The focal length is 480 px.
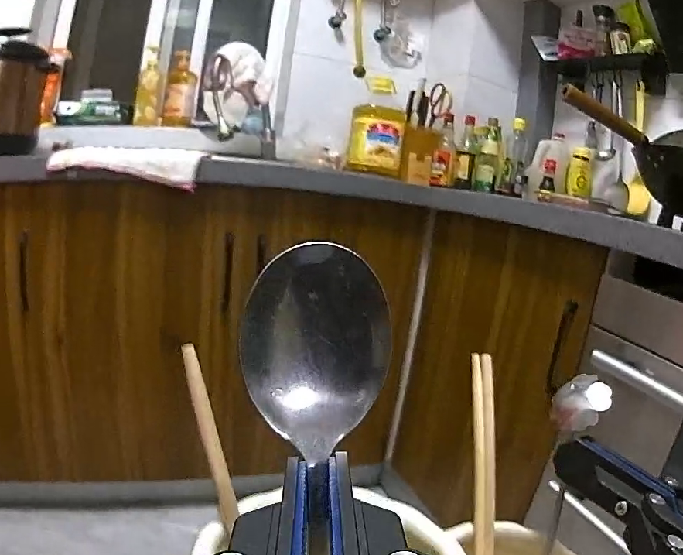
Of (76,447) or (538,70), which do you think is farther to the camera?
(538,70)

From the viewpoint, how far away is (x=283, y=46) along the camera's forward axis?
1.50 metres

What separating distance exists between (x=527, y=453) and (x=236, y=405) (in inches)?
24.12

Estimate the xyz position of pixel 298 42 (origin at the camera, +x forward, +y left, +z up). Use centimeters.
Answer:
(142.2, 13.1, 77.6)

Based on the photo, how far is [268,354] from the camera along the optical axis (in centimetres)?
13.4

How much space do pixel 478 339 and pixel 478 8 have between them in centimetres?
111.5

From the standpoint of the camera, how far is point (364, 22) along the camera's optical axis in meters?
1.45

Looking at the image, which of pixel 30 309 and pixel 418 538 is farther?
pixel 30 309

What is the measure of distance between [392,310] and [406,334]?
73 mm

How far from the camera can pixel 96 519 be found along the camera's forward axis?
2.934 feet

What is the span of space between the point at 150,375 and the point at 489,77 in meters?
1.30

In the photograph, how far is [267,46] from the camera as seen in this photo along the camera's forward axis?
1.56 metres

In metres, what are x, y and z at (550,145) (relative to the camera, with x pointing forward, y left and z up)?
(1.310, -0.626, 0.416)

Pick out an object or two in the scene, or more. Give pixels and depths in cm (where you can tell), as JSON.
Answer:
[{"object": "wooden chopstick", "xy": [208, 433]}, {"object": "steel spoon", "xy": [316, 344], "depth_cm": 13.5}]

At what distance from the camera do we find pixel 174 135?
4.405ft

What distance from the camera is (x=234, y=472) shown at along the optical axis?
1030mm

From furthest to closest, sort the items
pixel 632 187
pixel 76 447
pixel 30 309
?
pixel 632 187 → pixel 76 447 → pixel 30 309

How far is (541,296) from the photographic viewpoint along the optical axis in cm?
74.0
